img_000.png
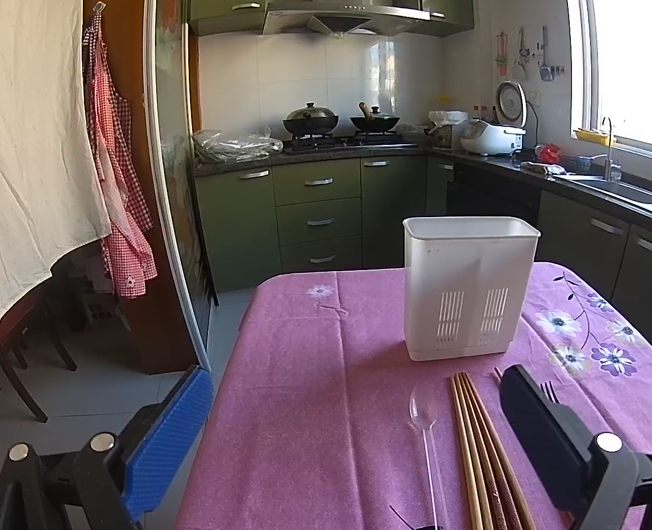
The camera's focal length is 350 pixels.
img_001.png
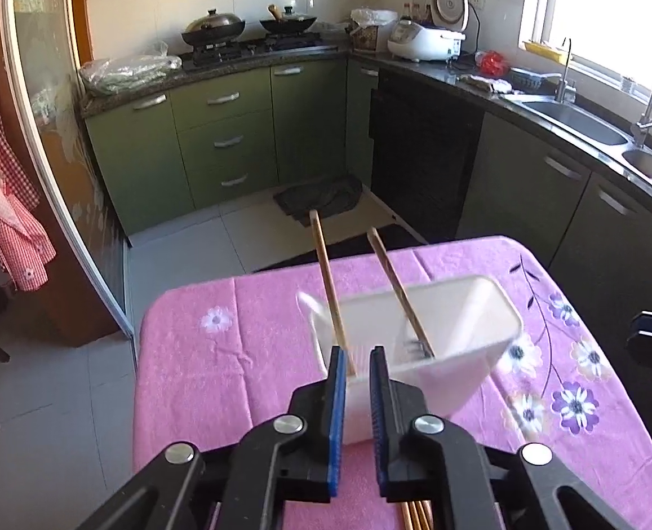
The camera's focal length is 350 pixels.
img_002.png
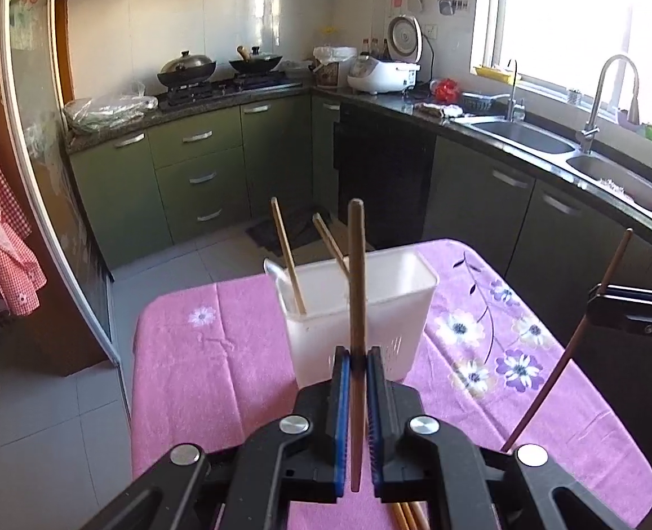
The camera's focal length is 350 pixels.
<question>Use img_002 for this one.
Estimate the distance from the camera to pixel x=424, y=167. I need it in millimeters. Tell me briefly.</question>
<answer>Close to 1197 mm.</answer>
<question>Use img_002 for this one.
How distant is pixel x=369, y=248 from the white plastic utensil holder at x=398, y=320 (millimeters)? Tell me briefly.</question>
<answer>Estimated: 1447 mm.</answer>
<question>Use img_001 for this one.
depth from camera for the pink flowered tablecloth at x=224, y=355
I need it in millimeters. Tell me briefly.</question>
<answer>About 389 mm.</answer>
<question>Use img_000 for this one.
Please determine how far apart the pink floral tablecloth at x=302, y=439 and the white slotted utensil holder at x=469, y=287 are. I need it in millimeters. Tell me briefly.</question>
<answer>About 228 mm apart.</answer>
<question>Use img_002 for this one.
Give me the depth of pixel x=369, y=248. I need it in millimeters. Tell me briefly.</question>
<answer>Close to 1750 mm.</answer>
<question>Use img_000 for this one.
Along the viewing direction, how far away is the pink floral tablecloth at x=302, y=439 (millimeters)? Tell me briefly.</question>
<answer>Roughly 302 mm.</answer>
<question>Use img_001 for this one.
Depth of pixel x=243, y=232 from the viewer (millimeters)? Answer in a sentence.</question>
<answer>I'd say 1725 mm.</answer>
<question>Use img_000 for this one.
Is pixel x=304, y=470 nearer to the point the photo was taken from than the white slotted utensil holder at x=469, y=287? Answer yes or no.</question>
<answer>Yes.</answer>
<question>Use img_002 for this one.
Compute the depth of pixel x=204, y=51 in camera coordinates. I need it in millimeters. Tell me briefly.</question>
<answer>Somewhere near 1721 mm.</answer>
